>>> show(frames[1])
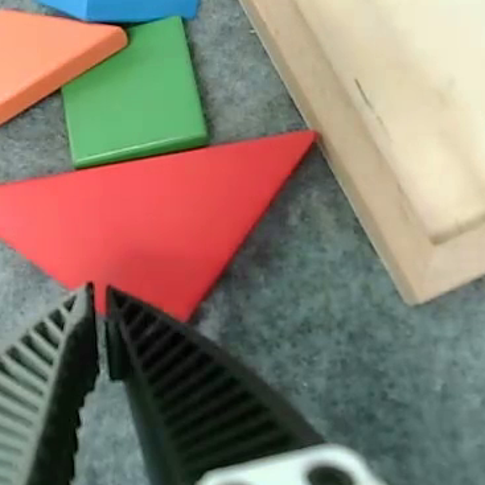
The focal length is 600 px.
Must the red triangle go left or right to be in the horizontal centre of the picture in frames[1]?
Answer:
right
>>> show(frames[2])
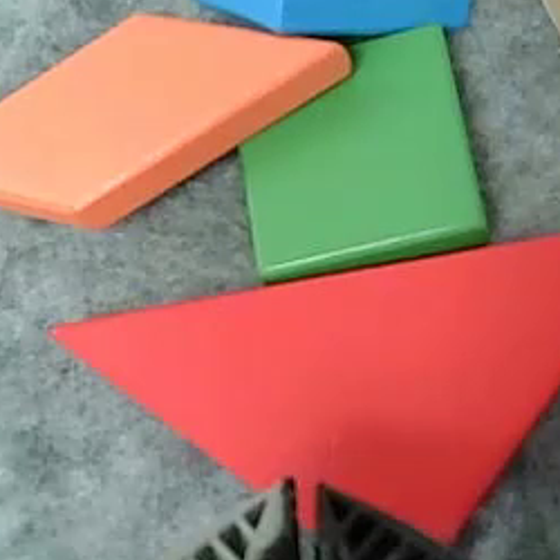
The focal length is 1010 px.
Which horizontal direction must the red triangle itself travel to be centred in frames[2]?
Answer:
left
